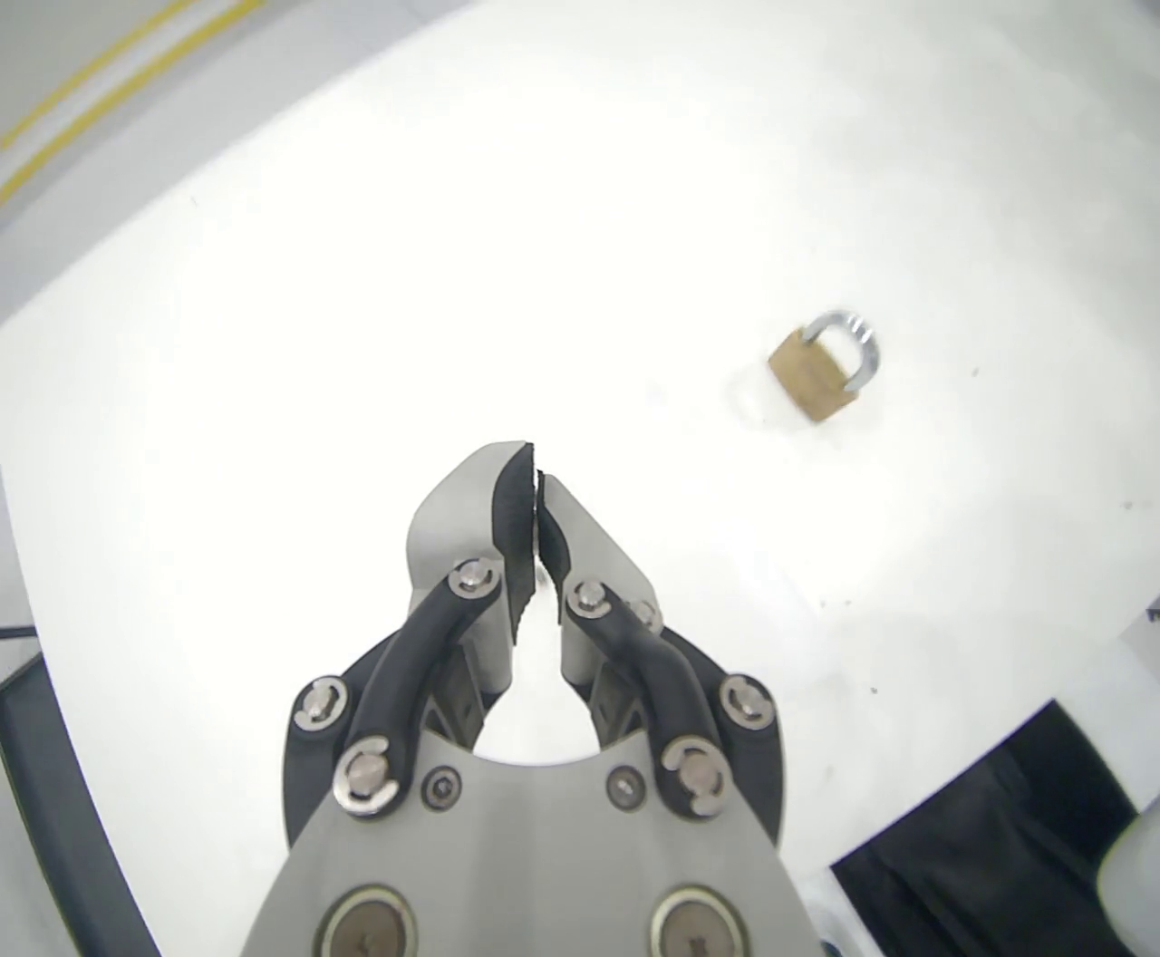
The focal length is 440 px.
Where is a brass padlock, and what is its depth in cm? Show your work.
Position in the image: (803, 367)
Edges: (804, 328), (855, 396)
Apparent size = sqrt((855 - 804)**2 + (396 - 328)**2) = 85 px
Real size ~ 4.0 cm
Distance from the camera = focal length * real size / apparent size = 440 * 4.0 / 85 = 20.7 cm
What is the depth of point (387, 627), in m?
0.233
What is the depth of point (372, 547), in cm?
24.2
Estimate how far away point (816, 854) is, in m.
0.195
